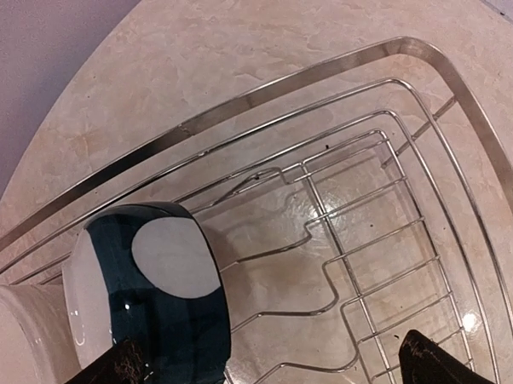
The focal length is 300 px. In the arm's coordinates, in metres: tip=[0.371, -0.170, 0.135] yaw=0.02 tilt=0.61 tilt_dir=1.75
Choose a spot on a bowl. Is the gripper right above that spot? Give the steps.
Bowl: pixel (155, 298)
Where the gripper would land: (288, 296)
Offset right in the picture ≈ -0.044 m
Offset up in the picture ≈ 0.017 m
Picture right, in the arm's axes = (cos(yaw), sin(yaw)) = (cos(0.02), sin(0.02)) = (1.000, 0.020)
Picture up, in the arm's axes = (-sin(yaw), cos(yaw)) = (-0.020, 1.000)
Move = offset right × picture right + offset up × picture up = -0.044 × (1.000, 0.020) + 0.017 × (-0.020, 1.000) = (-0.044, 0.016) m
New position = tip + move = (0.371, -0.170) + (-0.044, 0.016) = (0.327, -0.154) m
Distance to move = √((-0.044)² + 0.016²) = 0.047 m
Lined up (within 0.02 m)? 0.047 ≥ 0.02, so no
